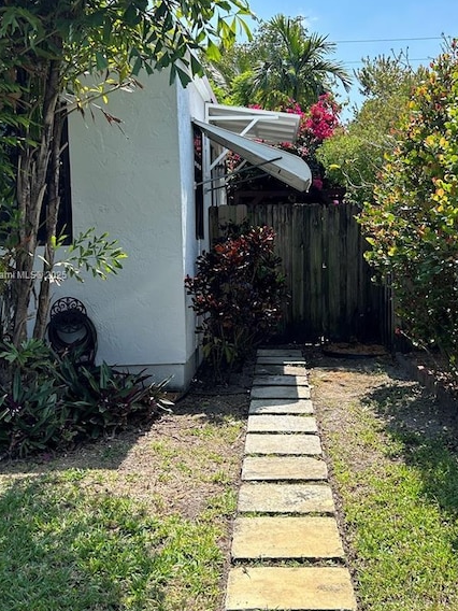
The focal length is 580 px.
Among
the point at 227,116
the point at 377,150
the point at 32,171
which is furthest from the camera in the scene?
the point at 377,150

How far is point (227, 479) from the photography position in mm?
4300

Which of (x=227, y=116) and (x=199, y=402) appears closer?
(x=199, y=402)

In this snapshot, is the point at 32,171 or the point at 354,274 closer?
the point at 32,171

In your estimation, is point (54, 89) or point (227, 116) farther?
point (227, 116)

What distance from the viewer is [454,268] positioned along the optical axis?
5.16 meters

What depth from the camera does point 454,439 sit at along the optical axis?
4877mm

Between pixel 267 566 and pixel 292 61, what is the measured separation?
18.7m

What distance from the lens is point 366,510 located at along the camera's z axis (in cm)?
373

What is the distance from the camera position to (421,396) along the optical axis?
627cm

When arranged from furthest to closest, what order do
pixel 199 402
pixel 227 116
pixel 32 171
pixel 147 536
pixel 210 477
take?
pixel 227 116, pixel 199 402, pixel 32 171, pixel 210 477, pixel 147 536

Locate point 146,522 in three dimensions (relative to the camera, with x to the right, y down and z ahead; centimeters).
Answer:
(-49, 130, 363)

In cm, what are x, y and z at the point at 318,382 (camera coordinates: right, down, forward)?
(111, 94, 717)

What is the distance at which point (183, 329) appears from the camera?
6520 millimetres

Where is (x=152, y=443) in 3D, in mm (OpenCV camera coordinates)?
(-641, 1160, 5063)

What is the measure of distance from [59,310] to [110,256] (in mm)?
1162

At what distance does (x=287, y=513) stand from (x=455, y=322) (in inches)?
123

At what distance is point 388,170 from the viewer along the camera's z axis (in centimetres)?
676

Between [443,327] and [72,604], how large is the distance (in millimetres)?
4492

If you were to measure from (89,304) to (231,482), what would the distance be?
3.02 meters

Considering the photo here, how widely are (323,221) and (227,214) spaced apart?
1516mm

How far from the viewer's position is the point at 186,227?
22.2ft

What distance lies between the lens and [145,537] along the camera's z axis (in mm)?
3455
